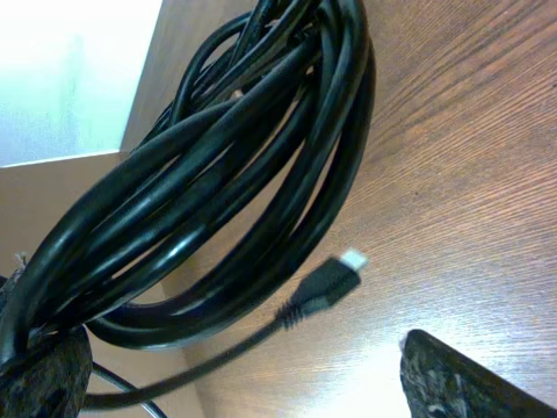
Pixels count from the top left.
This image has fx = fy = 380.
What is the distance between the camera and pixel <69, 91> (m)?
0.694 meters

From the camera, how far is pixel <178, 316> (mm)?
98 millimeters

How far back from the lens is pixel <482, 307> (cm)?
28.5 centimeters

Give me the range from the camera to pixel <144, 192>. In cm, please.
8.5 centimeters

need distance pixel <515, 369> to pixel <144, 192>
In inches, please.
11.7 inches

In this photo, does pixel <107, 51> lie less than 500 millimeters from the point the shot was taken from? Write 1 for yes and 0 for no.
0

